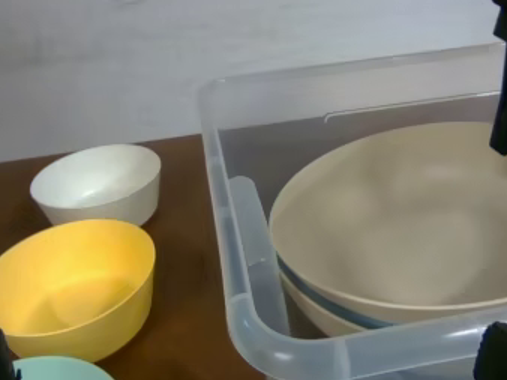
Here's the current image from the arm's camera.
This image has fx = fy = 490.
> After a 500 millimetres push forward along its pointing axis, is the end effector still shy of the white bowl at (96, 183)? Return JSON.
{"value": false}
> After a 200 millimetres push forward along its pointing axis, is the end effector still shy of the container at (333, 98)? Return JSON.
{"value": true}
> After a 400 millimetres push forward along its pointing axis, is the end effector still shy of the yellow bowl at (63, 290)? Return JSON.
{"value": false}
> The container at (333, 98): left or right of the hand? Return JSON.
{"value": "right"}
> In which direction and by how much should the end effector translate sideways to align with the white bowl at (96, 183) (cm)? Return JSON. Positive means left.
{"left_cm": 15.9}
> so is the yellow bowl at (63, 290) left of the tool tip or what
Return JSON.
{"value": true}
